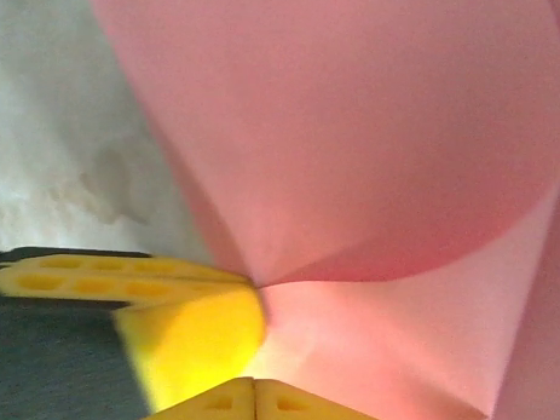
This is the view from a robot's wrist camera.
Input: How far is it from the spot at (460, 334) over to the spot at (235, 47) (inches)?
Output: 2.9
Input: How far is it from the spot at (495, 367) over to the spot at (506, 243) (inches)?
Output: 0.9
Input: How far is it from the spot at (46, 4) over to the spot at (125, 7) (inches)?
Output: 2.0
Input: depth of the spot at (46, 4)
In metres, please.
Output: 0.159
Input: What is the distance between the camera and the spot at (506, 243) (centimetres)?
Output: 7.8
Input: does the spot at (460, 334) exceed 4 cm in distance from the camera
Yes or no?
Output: Yes.
